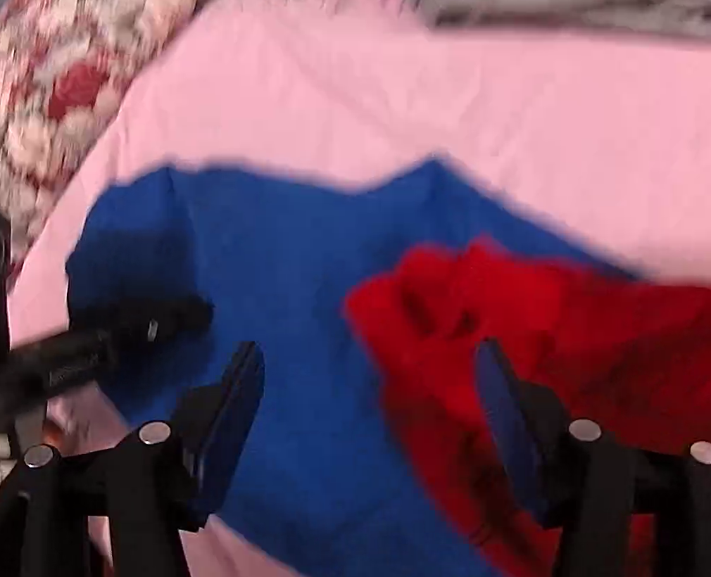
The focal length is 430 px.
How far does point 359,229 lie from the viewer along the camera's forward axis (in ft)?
0.711

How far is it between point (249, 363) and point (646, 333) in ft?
0.488

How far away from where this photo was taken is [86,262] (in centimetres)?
25.2

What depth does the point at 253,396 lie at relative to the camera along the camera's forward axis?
108 millimetres

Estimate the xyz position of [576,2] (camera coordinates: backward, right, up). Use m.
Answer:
(-0.204, 0.141, 0.178)

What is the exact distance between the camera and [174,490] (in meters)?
0.068

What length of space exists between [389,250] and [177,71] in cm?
36.2

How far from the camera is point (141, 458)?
69 mm

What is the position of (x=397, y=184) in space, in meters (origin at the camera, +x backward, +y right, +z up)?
(-0.220, 0.022, 0.054)

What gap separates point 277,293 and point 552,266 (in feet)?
0.440

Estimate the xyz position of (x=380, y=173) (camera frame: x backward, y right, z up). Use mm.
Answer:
(-251, 15, 68)

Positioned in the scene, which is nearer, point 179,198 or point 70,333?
point 70,333

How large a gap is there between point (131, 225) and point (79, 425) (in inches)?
5.63

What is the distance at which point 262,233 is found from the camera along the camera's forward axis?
232 millimetres

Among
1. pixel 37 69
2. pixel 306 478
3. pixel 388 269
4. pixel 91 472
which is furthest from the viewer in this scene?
pixel 37 69

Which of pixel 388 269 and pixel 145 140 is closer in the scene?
pixel 388 269

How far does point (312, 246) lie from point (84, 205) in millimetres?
302

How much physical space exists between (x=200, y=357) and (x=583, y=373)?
0.189 meters

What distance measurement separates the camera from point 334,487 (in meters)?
0.175

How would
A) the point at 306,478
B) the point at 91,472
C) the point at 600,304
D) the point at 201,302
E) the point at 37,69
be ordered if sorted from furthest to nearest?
the point at 37,69 > the point at 201,302 > the point at 306,478 > the point at 600,304 > the point at 91,472

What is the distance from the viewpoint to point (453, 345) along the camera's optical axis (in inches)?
6.28

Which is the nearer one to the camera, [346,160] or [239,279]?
[239,279]

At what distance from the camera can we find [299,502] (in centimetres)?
17.7
